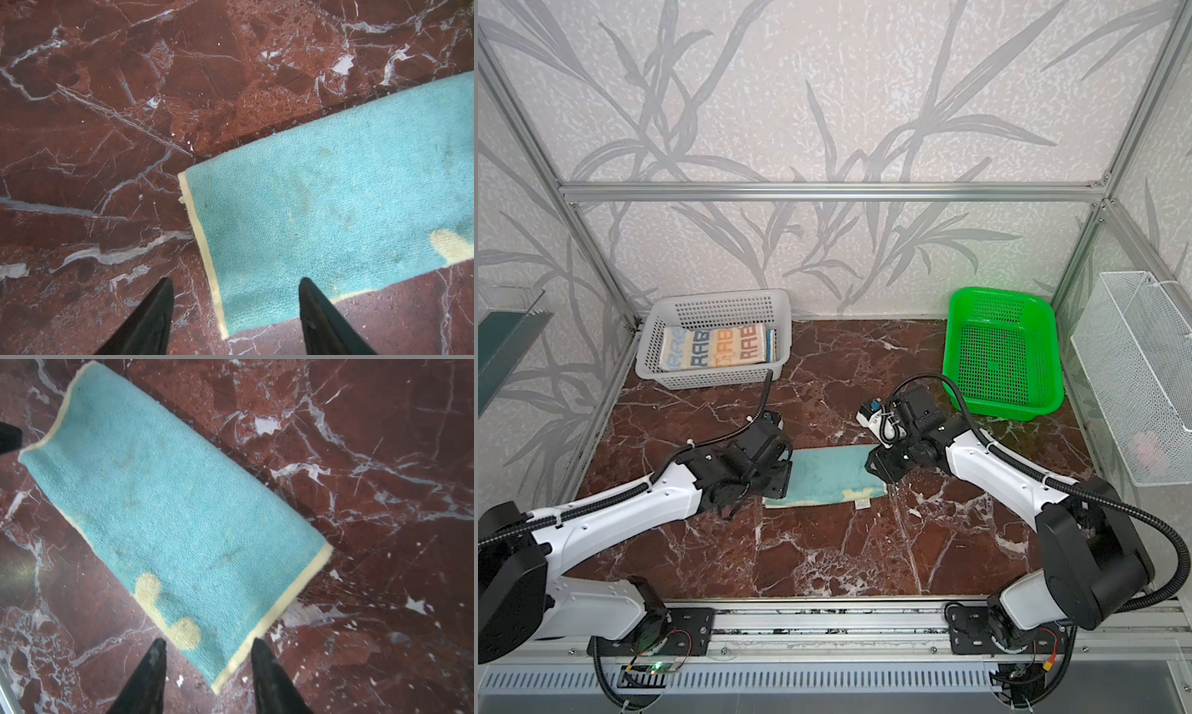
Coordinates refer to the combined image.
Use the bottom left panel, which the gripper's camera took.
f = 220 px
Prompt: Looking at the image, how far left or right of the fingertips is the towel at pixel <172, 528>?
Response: 2.4 cm left.

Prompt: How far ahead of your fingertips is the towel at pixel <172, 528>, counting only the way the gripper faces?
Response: Around 9.4 cm.

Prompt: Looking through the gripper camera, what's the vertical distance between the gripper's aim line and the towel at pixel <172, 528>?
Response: 0.4 cm up.

